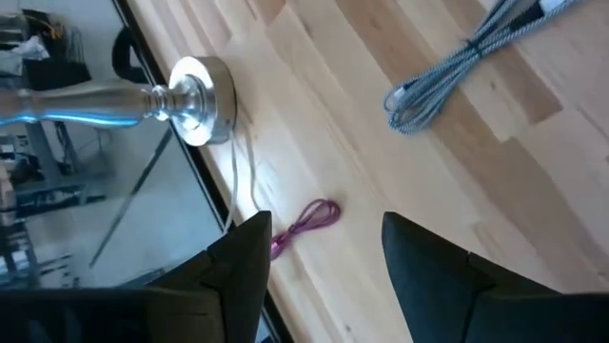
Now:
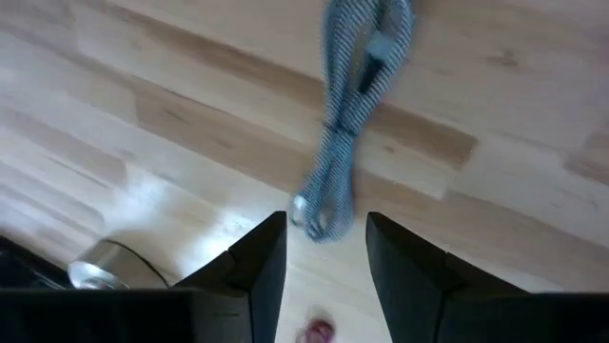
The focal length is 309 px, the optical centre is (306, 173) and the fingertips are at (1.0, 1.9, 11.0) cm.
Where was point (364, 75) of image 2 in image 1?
[523, 15]
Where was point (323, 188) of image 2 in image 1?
[423, 90]
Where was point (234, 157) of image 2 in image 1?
[373, 37]
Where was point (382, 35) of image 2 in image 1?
out of view
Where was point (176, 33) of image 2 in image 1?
out of view
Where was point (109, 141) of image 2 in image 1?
out of view
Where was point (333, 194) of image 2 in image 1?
[426, 100]
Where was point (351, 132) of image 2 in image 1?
[479, 53]
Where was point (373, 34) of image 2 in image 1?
out of view
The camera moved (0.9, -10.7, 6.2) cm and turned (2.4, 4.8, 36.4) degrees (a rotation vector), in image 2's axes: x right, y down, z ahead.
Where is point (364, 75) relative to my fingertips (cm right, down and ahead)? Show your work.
Match in image 1: (523, 15)
Lens distortion: small
Without the rotation = (523, 15) rotated by (-2.4, -4.8, -36.4) degrees = (362, -48)
Parallax in y = -48 - 75 = -123 px
Pixels from centre = -48 - 173 = -221 px
Depth = (focal length * move down - pixels from centre * move ahead) / parallax = (309 * (-10.7) - (-221) * 6.2) / (-123) = (-3306.3 - (-1370.2)) / (-123) = -1936.1 / (-123) = 15.7 cm
Right of the camera = (x - centre x) * depth / focal length = (364 - 306) * 15.7 / 309 = 2.9 cm
Down from the camera = (y - centre y) * depth / focal length = (75 - 173) * 15.7 / 309 = -5.0 cm
Offset = (right, down, depth) - fingertips = (2.9, -5.0, 15.7) - (1.0, 1.9, 11.0) = (1.9, -6.9, 4.7) cm
Between the fingers? no
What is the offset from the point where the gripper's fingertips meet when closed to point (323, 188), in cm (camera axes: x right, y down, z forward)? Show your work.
Match in image 1: (423, 90)
Lens distortion: small
Without the rotation = (423, 90) rotated by (-2.4, -4.8, -36.4) degrees = (330, 61)
Parallax in y = 61 - 188 = -127 px
Pixels from centre = 61 - 173 = -112 px
Depth = (focal length * move down - pixels from centre * move ahead) / parallax = (309 * (-10.7) - (-112) * 6.2) / (-127) = (-3306.3 - (-694.4)) / (-127) = -2611.9 / (-127) = 20.6 cm
Right of the camera = (x - centre x) * depth / focal length = (323 - 306) * 20.6 / 309 = 1.1 cm
Down from the camera = (y - centre y) * depth / focal length = (188 - 173) * 20.6 / 309 = 1.0 cm
Offset = (right, down, depth) - fingertips = (1.1, 1.0, 20.6) - (1.0, 1.9, 11.0) = (0.1, -0.9, 9.6) cm
Between the fingers? no
